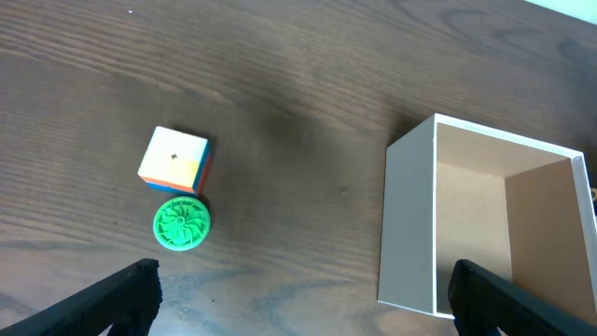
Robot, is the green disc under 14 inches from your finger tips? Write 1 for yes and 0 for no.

1

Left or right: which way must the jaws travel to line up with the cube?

I'd say left.

